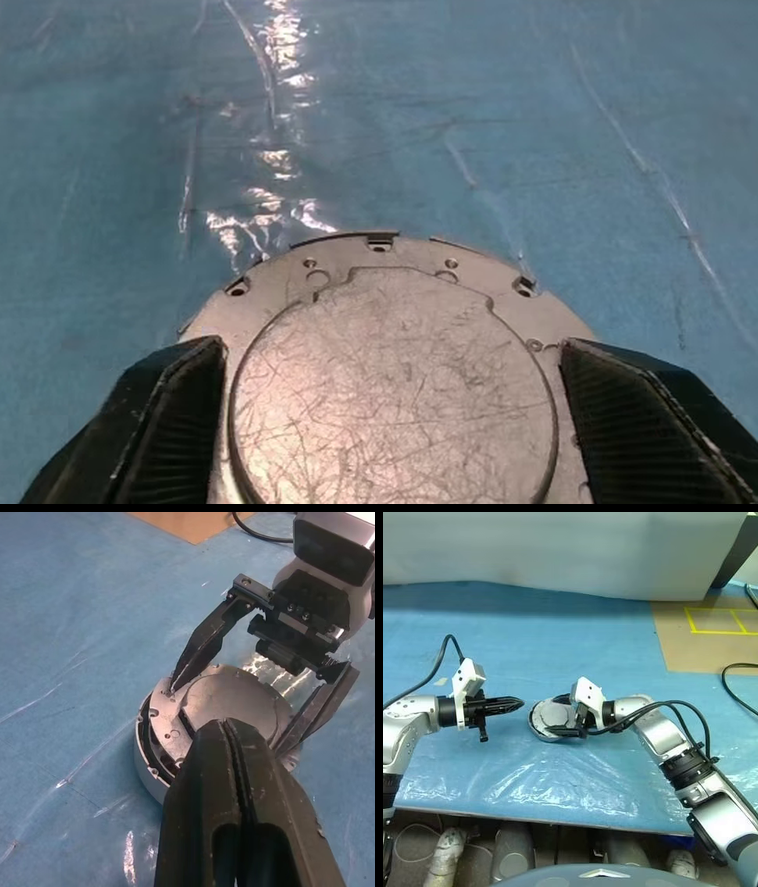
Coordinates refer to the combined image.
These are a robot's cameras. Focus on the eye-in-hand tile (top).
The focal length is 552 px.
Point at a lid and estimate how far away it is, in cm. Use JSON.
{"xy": [391, 413], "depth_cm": 9.0}
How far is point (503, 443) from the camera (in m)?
0.086
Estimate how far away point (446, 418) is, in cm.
8.9
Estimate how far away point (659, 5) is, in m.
0.306
